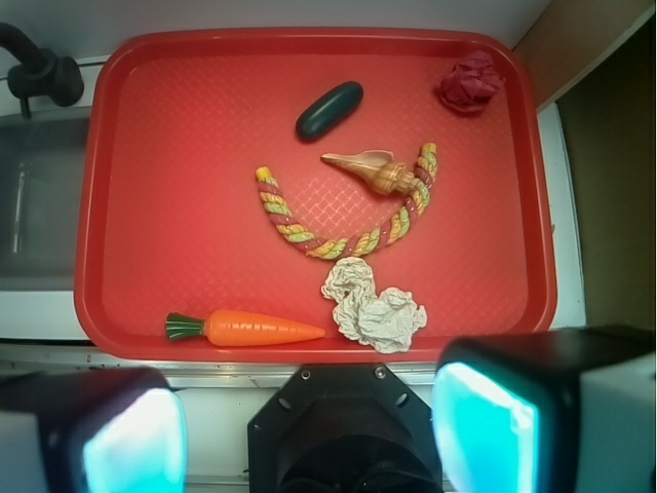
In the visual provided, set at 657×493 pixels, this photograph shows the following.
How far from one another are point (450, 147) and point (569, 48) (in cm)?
12.3

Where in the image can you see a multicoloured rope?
(365,243)

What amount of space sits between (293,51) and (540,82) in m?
0.234

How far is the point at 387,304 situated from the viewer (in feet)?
0.869

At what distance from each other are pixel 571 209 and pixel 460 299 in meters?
0.151

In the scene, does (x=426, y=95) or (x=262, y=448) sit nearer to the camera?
(x=262, y=448)

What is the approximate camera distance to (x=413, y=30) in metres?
0.313

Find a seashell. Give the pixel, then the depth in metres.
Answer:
(370, 167), 0.288 metres

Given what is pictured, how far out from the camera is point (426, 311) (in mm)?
290

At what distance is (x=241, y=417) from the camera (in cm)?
28.2

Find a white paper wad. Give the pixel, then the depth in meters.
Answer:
(375, 309), 0.261 meters

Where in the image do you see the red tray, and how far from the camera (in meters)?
(186,154), 0.309 meters

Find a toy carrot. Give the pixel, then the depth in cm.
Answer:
(247, 329), 26.9 cm

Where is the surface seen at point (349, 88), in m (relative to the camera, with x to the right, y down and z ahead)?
(0.034, -0.148, 0.304)

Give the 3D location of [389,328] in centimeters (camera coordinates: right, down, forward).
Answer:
(6.0, 6.0, 26.3)

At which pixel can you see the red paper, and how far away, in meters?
(469, 81), 0.283 meters

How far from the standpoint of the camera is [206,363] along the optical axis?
28.2 cm

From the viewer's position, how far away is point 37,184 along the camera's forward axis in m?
0.309

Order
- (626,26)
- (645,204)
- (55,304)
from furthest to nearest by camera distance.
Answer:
(55,304) > (645,204) > (626,26)

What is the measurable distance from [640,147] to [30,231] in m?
0.537

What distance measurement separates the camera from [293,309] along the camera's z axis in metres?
0.289

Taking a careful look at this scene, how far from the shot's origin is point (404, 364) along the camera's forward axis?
0.281m

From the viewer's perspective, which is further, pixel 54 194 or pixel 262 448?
pixel 54 194
